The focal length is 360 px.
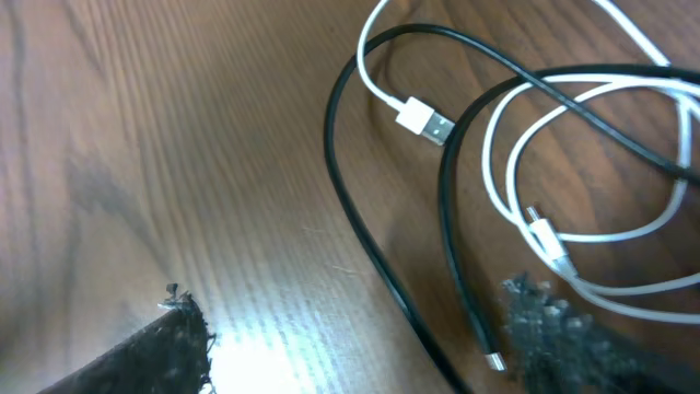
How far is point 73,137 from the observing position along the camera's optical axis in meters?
0.23

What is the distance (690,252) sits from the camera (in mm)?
140

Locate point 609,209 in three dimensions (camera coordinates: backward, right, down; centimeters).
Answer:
(-15.0, 11.2, 0.6)

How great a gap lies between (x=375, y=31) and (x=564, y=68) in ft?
0.32

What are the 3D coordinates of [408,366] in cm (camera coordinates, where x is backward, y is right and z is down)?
(-15.1, 2.6, 7.3)

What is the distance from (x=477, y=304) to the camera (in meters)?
0.15

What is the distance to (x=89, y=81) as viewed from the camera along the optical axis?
0.24 m

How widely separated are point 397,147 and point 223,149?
9.7 centimetres

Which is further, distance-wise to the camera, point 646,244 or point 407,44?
point 407,44

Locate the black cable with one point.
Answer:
(361, 236)

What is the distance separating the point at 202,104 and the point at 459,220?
16.0cm

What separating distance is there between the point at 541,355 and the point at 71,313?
0.23 m

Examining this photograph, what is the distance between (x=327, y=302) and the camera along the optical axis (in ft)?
0.54

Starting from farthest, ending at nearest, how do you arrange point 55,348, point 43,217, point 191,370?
point 43,217
point 55,348
point 191,370

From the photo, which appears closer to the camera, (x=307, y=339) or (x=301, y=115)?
(x=307, y=339)

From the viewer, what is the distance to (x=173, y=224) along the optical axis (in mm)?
194

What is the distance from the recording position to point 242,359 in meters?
0.17

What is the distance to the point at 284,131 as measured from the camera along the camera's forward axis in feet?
0.64
